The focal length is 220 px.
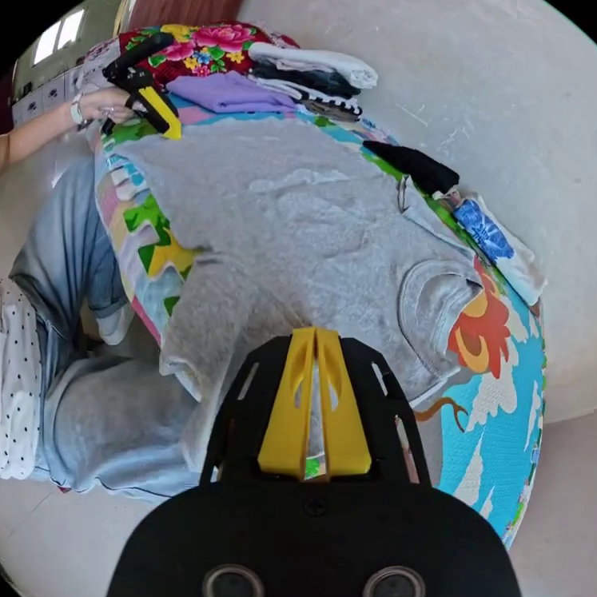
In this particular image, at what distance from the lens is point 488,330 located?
1.014 feet

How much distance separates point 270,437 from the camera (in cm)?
6.1

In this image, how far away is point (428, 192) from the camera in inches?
22.10

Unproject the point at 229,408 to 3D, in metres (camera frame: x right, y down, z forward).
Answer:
(-0.024, 0.037, 0.070)

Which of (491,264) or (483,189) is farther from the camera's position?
(483,189)

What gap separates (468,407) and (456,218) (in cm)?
55.4

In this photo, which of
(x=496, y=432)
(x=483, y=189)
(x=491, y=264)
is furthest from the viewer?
(x=483, y=189)

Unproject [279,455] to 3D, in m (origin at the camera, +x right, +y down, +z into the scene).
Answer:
(-0.006, 0.045, 0.055)

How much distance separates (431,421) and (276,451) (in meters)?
0.216

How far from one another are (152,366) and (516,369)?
2.221 feet

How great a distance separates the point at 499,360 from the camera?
0.911ft

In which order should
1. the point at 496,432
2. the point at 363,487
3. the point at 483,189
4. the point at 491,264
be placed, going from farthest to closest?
1. the point at 483,189
2. the point at 491,264
3. the point at 496,432
4. the point at 363,487

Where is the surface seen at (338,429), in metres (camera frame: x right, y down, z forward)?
(0.012, 0.041, 0.063)

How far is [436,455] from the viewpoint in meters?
0.169

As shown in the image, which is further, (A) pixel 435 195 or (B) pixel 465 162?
(B) pixel 465 162

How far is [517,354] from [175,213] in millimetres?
623

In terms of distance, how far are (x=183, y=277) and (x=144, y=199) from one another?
156 millimetres

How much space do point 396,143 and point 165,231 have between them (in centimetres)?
99.7

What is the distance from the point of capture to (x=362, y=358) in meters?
0.091

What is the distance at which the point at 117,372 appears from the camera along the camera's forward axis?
318 millimetres

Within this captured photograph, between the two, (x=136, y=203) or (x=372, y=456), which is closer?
(x=372, y=456)

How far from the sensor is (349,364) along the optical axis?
0.089 meters

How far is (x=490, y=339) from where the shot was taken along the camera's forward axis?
0.298m
